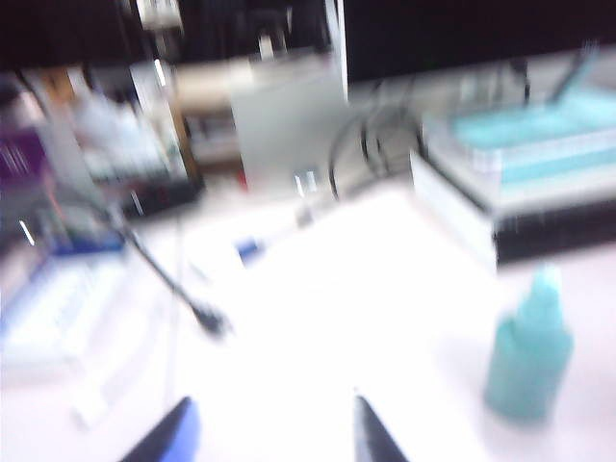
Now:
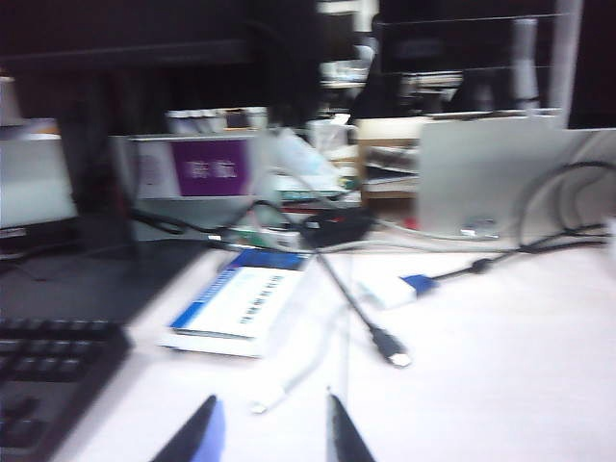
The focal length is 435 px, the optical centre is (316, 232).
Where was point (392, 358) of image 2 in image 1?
[217, 332]
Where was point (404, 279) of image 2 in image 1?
[233, 245]
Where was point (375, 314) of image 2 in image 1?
[201, 288]
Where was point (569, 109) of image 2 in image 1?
[345, 69]
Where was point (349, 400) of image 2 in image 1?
[176, 386]
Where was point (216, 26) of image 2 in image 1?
out of view
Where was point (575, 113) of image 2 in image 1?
[350, 72]
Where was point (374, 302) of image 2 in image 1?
[201, 275]
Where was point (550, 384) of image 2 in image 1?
[353, 322]
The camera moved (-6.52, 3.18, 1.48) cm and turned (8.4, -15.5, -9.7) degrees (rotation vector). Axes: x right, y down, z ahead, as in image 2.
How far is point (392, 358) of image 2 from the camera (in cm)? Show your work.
Same point in image 1: (217, 332)
Lens distortion: small
Corrected for the turn = (217, 332) rotated by (-8.4, 15.5, 9.7) degrees = (313, 389)
Shift in x = 313 − 392 = -79 px
Pixels from centre = 313 − 316 = -3 px
Depth = (focal length × move right − pixels from centre × move ahead) ÷ shift = (435 × (-6.52) − (-3) × 1.48) ÷ (-79) = (-2836.2 − (-4.44)) ÷ (-79) = -2831.76 ÷ (-79) = 35.8 cm
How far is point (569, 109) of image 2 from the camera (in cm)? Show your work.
Same point in image 1: (345, 69)
Lens distortion: small
Corrected for the turn = (345, 69) rotated by (-8.4, 15.5, 9.7) degrees = (487, 148)
Shift in x = 487 − 569 = -82 px
Pixels from centre = 487 − 316 = 171 px
Depth = (focal length × move right − pixels from centre × move ahead) ÷ shift = (435 × (-6.52) − 171 × 1.48) ÷ (-82) = (-2836.2 − 253.08) ÷ (-82) = -3089.28 ÷ (-82) = 37.7 cm
